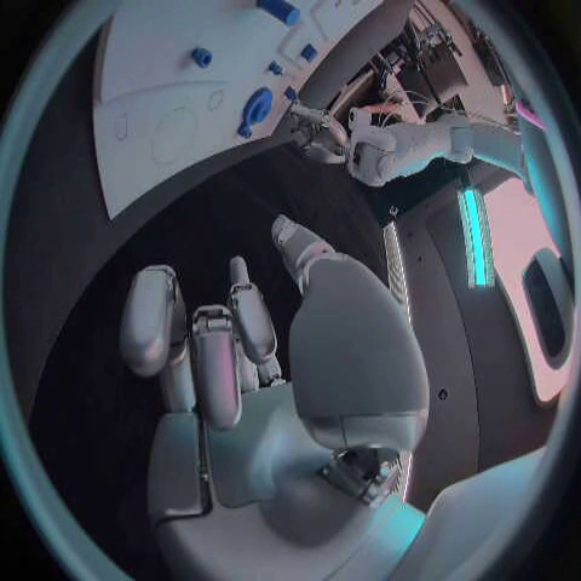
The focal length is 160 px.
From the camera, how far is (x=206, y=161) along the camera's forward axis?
0.26 meters

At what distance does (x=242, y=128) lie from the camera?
0.22m

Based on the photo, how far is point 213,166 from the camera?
0.29m

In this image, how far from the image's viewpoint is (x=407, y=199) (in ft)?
7.67

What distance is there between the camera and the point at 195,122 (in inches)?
5.42

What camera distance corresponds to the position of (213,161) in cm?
27.8

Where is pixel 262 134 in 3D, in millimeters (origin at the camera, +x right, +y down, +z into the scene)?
(-57, -294, 319)

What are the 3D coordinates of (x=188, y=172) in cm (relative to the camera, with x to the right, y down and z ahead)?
(-17.1, -16.4, 22.7)

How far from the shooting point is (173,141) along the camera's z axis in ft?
0.43

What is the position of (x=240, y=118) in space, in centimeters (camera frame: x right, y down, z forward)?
(-7.4, -22.4, 20.4)

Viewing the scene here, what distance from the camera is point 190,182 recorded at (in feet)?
0.81

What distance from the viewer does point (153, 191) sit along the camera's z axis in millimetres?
166
